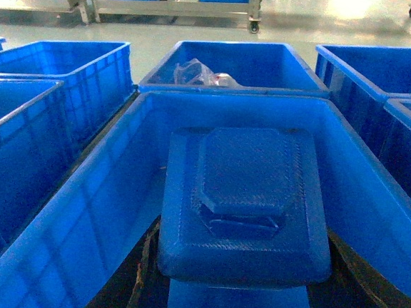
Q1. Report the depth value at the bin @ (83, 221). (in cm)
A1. Roughly 28.6 cm from the viewpoint.

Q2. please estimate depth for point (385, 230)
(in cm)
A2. Roughly 27.1 cm from the viewpoint.

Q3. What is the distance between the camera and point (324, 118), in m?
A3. Roughly 0.467 m.

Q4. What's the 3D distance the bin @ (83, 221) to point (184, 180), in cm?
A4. I'd say 24.7 cm.

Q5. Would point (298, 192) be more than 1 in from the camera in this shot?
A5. yes

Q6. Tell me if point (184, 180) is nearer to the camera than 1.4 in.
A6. no

